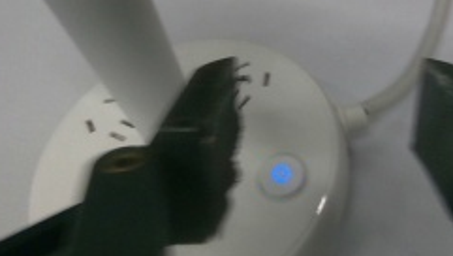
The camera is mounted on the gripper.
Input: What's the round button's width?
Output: 16 millimeters or so.
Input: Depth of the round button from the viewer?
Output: Around 140 millimeters.
